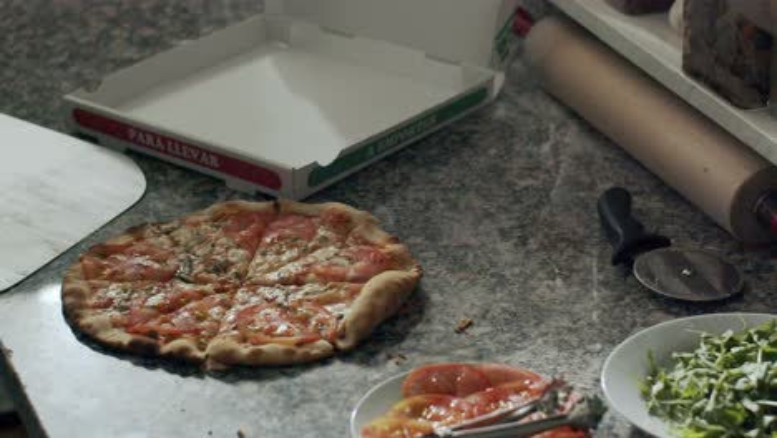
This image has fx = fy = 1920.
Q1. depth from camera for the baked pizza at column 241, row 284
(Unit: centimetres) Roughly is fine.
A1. Roughly 167cm from the viewpoint.

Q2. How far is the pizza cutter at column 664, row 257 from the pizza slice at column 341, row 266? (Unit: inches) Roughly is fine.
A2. Approximately 11in.

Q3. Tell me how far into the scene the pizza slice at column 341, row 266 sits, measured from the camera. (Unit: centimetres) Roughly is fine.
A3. 168cm from the camera.

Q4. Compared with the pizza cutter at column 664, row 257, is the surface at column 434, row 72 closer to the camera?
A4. No

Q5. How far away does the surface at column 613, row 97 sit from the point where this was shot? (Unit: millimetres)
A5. The camera is 1874mm from the surface at column 613, row 97.

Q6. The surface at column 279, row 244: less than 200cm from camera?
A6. Yes

